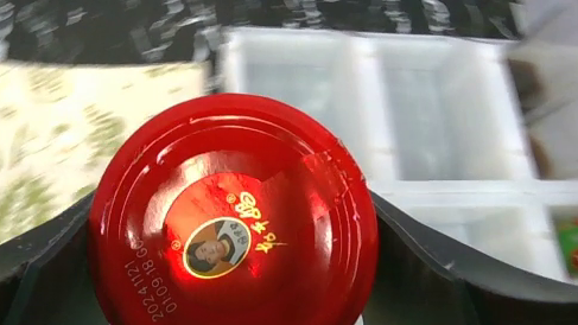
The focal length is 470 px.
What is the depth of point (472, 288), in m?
0.069
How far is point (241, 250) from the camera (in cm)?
10.3
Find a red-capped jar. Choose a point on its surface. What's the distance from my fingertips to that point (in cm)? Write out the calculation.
Where the fingertips would meet: pixel (237, 196), depth ≈ 14.9 cm
Red-capped jar: pixel (234, 236), depth ≈ 10.3 cm
Forward = object depth − fingertip depth = 10.3 − 14.9 = -4.6 cm
Right of the fingertips ≈ 0.0 cm
Down from the fingertips ≈ 0.3 cm
Straight-line distance = √(forward² + right² + down²) = √((-4.6)² + 0.0² + 0.3²) = 4.6 cm
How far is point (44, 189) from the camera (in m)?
0.373
